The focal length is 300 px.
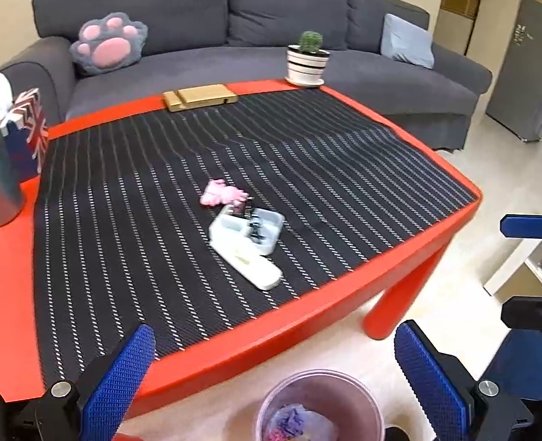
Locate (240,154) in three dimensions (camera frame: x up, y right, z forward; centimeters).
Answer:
(8.4, -3.9, 37.5)

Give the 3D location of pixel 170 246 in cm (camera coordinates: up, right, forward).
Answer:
(-2.3, -9.3, 26.4)

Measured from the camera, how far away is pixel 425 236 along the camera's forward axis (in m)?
0.309

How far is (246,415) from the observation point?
1.781 feet

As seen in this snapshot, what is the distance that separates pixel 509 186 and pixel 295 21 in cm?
160.0

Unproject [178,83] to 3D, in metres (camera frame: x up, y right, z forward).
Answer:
(0.368, -0.243, 0.706)

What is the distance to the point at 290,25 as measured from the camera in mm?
1149

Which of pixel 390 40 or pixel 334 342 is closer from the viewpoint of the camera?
pixel 334 342

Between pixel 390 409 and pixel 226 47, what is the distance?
4.568 feet

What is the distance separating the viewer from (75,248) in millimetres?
248

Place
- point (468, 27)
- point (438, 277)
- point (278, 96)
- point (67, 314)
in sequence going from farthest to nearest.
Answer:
1. point (468, 27)
2. point (438, 277)
3. point (278, 96)
4. point (67, 314)

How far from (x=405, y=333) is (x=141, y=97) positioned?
742 mm

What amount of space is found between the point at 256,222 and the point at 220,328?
100mm

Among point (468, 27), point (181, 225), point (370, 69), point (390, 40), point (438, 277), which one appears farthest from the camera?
point (468, 27)

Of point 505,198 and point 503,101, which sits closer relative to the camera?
point 505,198

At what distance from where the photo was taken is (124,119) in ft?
1.502

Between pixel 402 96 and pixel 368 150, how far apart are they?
2.866 feet

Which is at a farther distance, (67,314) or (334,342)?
(334,342)

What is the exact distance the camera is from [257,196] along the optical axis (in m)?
0.330

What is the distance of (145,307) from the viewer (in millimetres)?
215

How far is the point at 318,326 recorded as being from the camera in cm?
24.6

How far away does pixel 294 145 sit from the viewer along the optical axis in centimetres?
41.4

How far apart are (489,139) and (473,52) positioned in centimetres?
139.6
